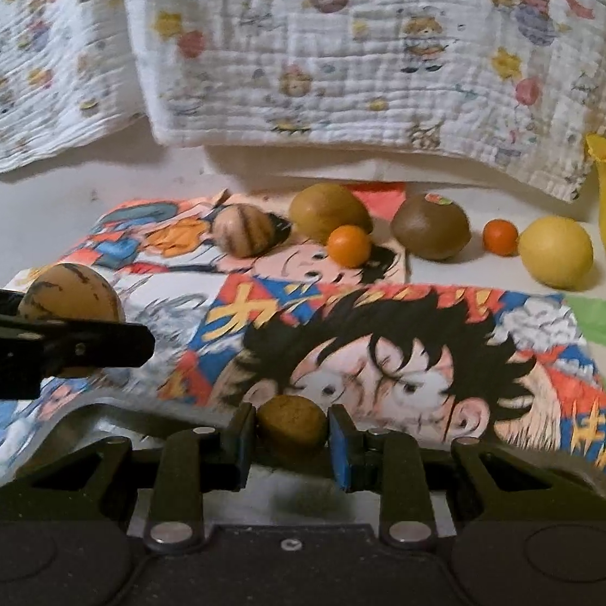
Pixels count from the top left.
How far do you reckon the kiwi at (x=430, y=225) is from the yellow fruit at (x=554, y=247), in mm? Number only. 101
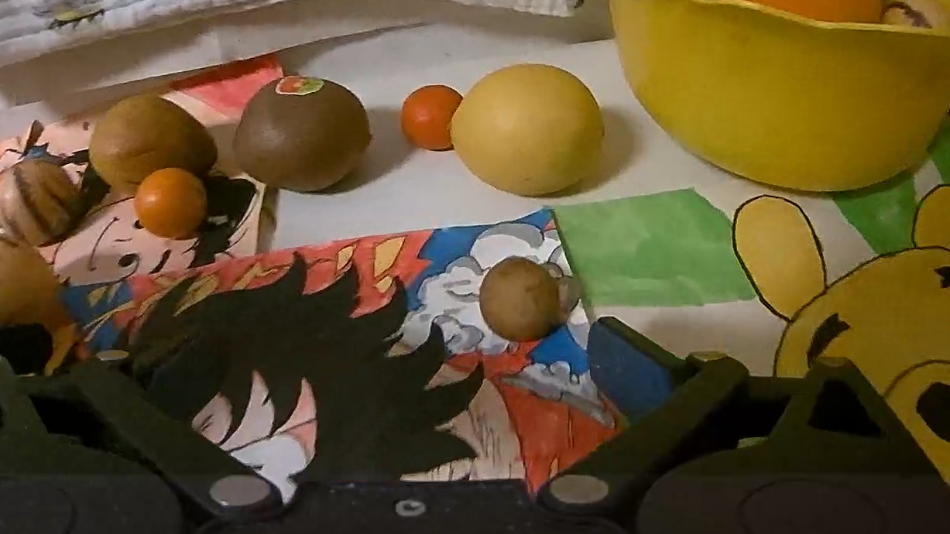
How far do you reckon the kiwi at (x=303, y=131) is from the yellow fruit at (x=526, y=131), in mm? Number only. 99
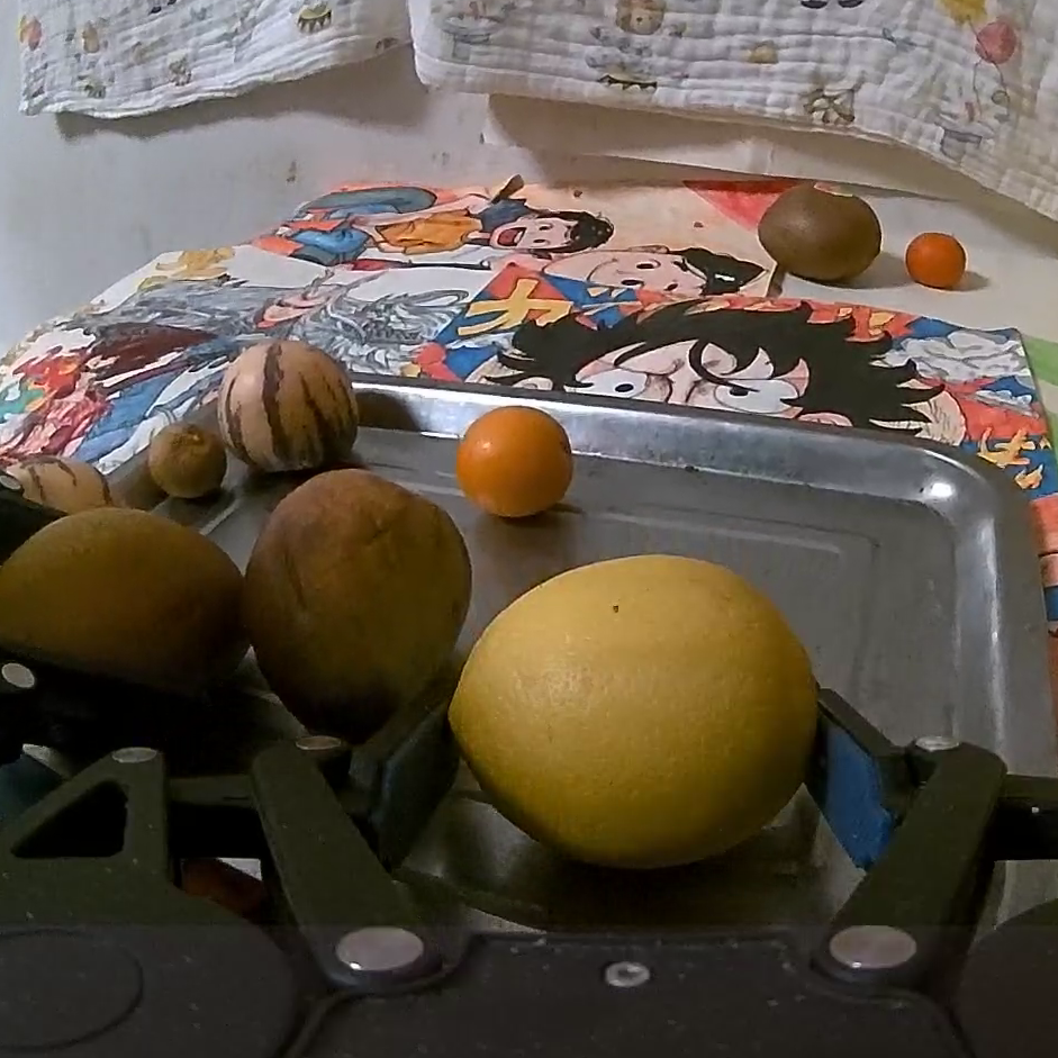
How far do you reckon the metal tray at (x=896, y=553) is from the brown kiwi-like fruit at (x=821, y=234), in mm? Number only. 239
